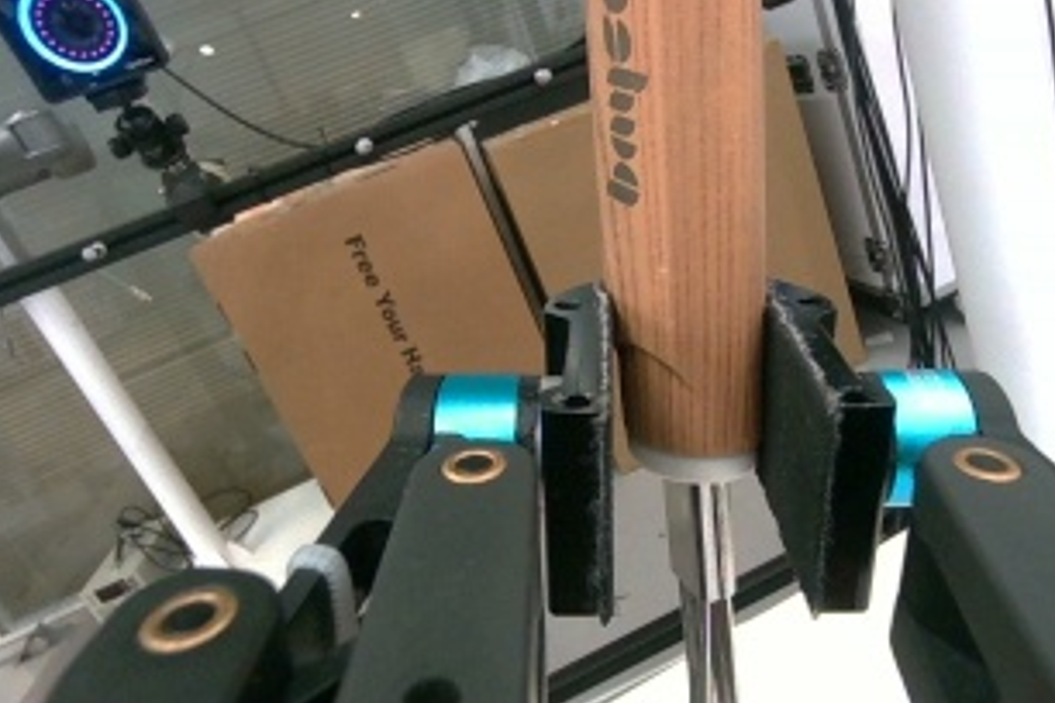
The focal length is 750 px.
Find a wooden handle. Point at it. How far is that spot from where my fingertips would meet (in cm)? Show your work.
Where the fingertips would meet: pixel (667, 362), depth ≈ 11.2 cm
Wooden handle: pixel (674, 39), depth ≈ 8.7 cm
Forward = object depth − fingertip depth = 8.7 − 11.2 = -2.5 cm
Right of the fingertips ≈ -0.1 cm
Down from the fingertips ≈ -3.9 cm
Total distance = √(forward² + right² + down²) = √((-2.5)² + (-0.1)² + (-3.9)²) = 4.6 cm
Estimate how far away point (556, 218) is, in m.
1.751
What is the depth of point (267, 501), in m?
2.433
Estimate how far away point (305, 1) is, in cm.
222.7
